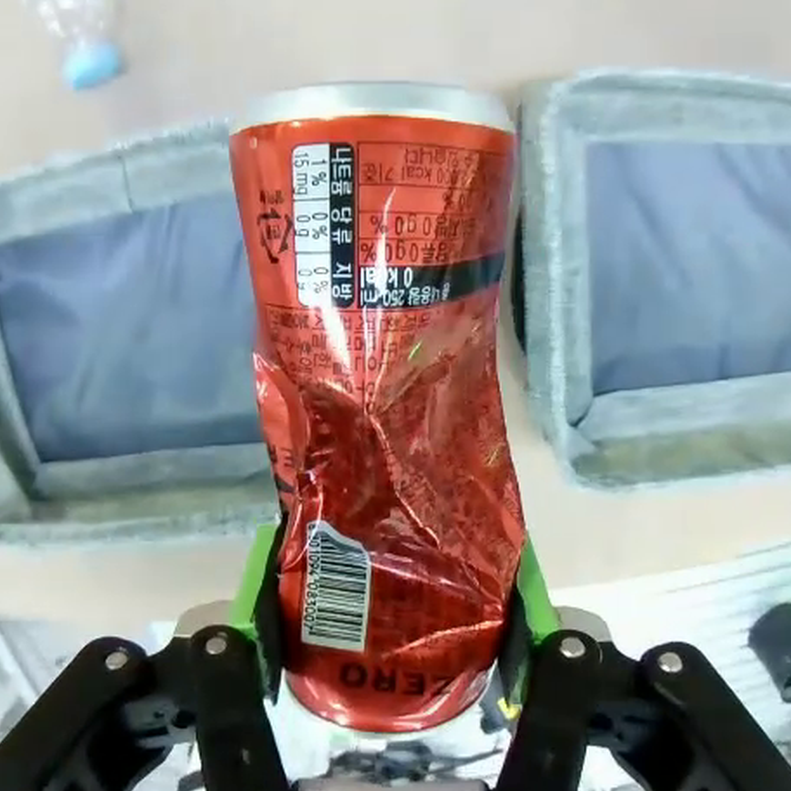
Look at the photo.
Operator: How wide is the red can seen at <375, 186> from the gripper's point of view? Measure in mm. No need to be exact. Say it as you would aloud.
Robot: Forty-four millimetres
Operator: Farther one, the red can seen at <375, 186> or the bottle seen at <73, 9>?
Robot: The bottle
